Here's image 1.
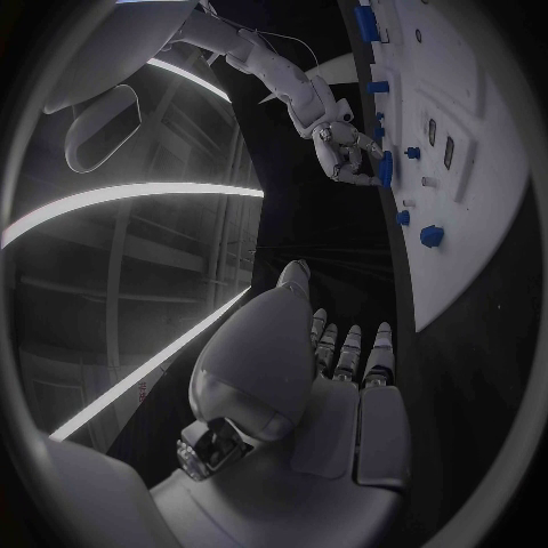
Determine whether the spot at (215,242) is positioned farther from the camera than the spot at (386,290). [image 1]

yep

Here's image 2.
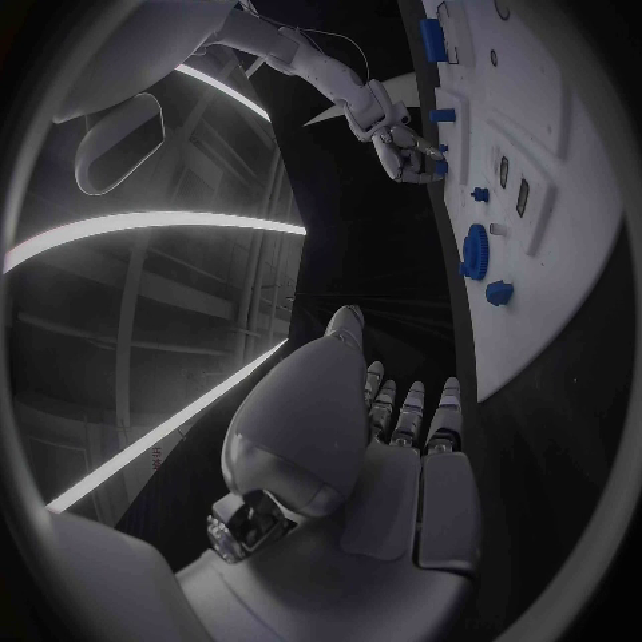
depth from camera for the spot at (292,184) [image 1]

1.552 meters

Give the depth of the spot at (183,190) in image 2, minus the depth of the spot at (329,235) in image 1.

0.612 meters

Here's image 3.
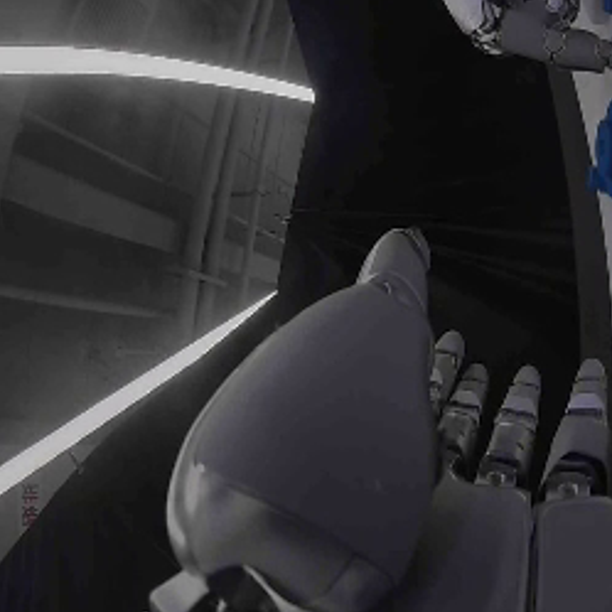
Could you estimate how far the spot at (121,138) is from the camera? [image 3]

2.072 meters

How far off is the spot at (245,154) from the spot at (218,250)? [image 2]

1.533 meters

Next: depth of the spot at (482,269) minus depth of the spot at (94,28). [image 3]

-0.916 meters

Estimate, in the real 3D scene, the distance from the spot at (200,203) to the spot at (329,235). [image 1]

2.159 meters

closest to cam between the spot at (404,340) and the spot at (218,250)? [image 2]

the spot at (404,340)

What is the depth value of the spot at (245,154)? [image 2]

2.451 meters

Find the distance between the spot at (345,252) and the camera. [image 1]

1.035 meters

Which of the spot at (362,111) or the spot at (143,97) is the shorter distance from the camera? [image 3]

the spot at (362,111)

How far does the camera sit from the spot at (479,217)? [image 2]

0.161 meters

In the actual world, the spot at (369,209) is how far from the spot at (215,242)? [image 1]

1.990 meters

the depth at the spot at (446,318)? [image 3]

0.947 meters

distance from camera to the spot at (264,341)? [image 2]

2.420 meters

